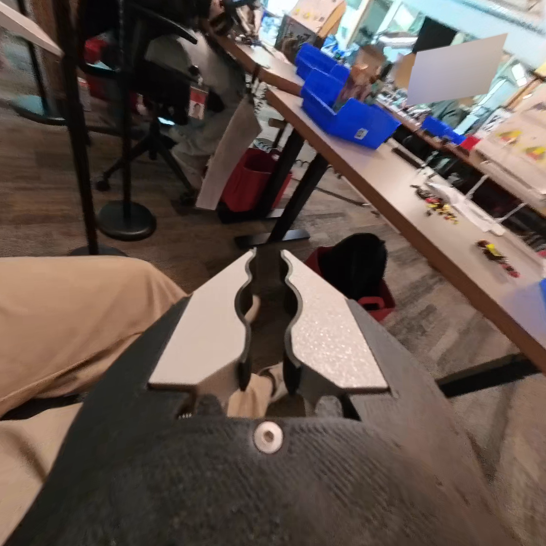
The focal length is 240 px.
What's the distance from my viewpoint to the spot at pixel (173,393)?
The spot at pixel (173,393) lies at roughly 2.4 inches from the camera.
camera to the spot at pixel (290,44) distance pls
From where the picture was taken, the spot at pixel (290,44) is about 47.4 inches away.
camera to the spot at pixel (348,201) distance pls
The spot at pixel (348,201) lies at roughly 92.5 inches from the camera.
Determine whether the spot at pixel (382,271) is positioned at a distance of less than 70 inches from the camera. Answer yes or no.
yes
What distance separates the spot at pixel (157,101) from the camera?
From the lens, the spot at pixel (157,101) is about 40.5 inches away.
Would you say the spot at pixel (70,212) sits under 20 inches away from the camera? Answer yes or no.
no
